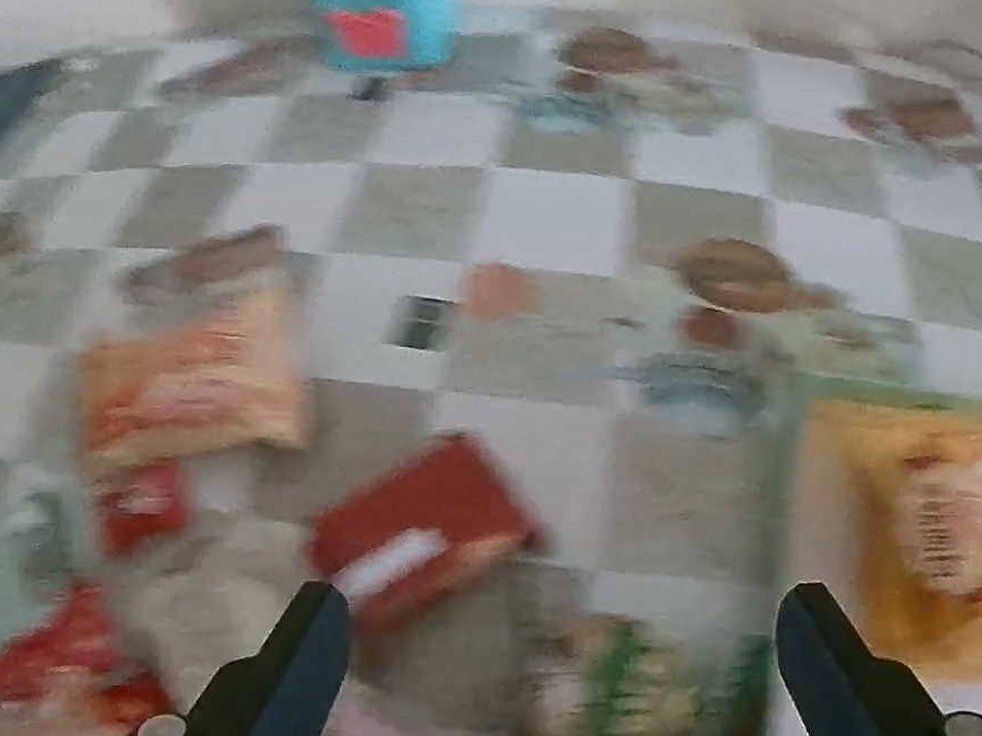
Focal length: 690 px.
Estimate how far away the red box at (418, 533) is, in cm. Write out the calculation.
Real span ≈ 4.2 cm
Edges: (383, 477), (452, 588)
Span in the image = √((452 - 383)² + (588 - 477)²) = 131 px
Distance = focal length × real span / span in the image = 690 × 4.2 / 131 = 22.1 cm
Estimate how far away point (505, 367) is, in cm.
27.0
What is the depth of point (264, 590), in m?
0.212
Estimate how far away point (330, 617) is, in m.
0.103
